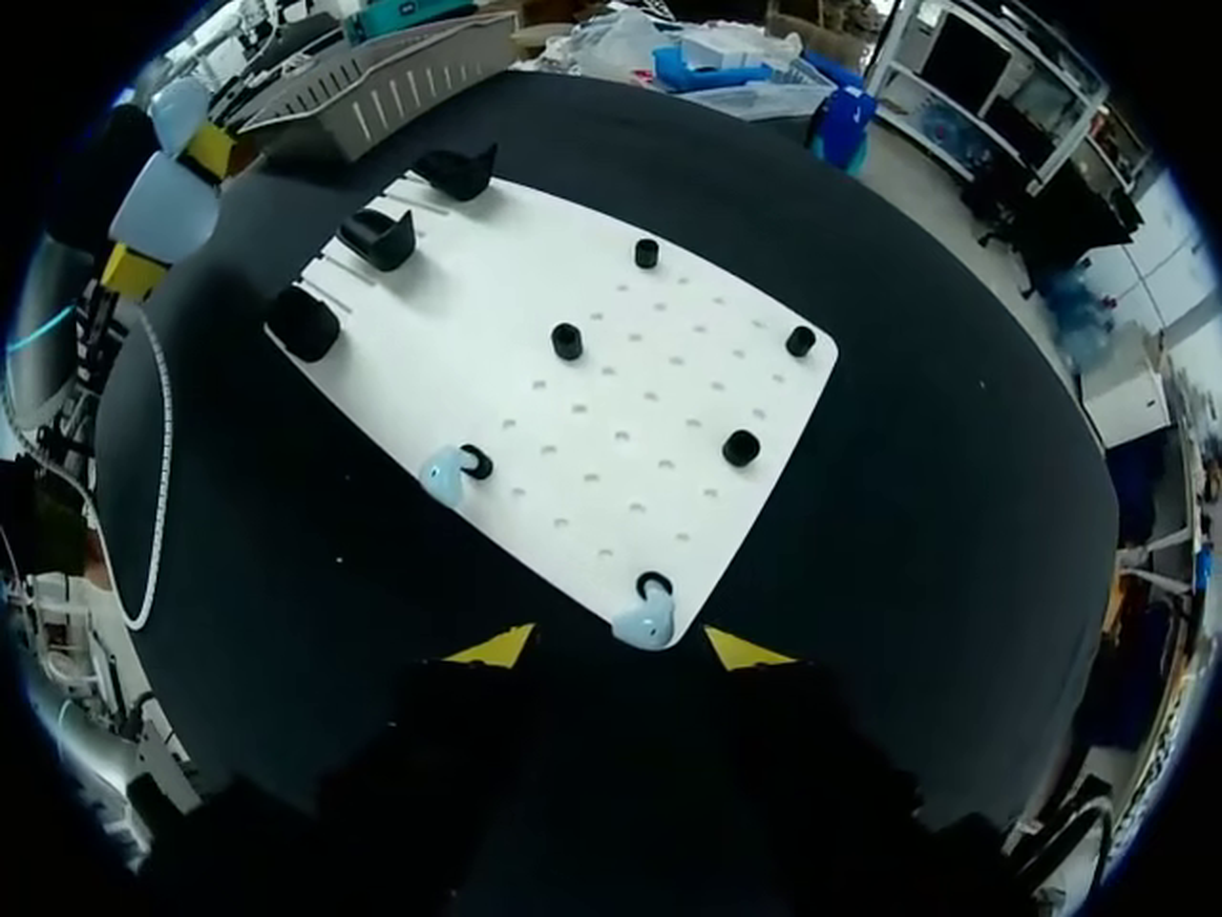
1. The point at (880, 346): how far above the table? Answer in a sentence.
Its height is 0 millimeters.
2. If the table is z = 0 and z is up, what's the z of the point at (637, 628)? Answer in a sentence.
It's 38 millimeters up.
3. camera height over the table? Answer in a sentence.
It's 155 millimeters up.
